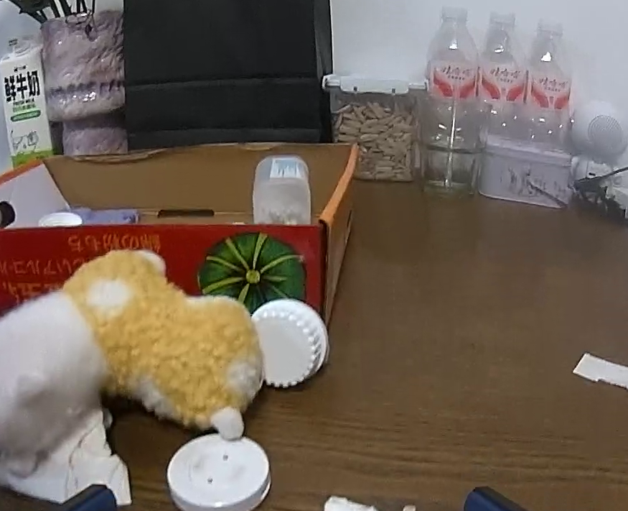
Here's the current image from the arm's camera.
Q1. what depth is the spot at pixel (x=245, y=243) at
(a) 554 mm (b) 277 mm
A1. b

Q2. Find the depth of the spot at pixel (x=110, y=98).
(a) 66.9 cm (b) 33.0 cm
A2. a

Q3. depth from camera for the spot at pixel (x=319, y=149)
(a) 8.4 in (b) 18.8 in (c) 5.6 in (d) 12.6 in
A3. b

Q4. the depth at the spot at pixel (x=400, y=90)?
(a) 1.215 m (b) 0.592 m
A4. b

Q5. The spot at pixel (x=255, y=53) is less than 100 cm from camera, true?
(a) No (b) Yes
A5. b

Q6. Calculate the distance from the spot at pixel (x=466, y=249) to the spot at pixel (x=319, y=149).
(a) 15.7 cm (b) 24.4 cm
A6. a

